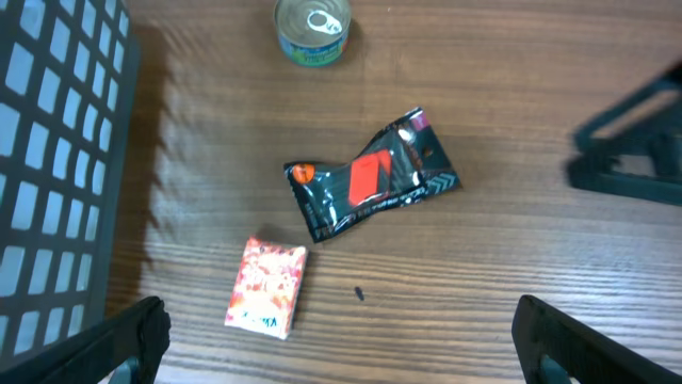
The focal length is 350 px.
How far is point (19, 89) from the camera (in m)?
0.190
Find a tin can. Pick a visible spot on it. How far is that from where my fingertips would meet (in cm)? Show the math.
Where the fingertips would meet: at (338, 315), depth ~ 9.5 cm
Tin can: at (311, 20), depth ~ 33.5 cm
Forward = object depth - fingertip depth = 33.5 - 9.5 = 24.0 cm
Right of the fingertips ~ -2.8 cm
Down from the fingertips ~ -20.1 cm
Straight-line distance = sqrt(forward**2 + right**2 + down**2) = sqrt(24.0**2 + (-2.8)**2 + (-20.1)**2) = 31.4 cm
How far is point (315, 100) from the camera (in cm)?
34.9
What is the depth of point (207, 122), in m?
0.340
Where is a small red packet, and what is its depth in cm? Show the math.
Position in the image: (261, 307)
Edges: (255, 331), (277, 244)
Apparent span = sqrt((277 - 255)**2 + (331 - 244)**2) = 90 px
Physical span ~ 6.9 cm
Distance from the camera = focal length * physical span / apparent span = 350 * 6.9 / 90 = 26.8 cm
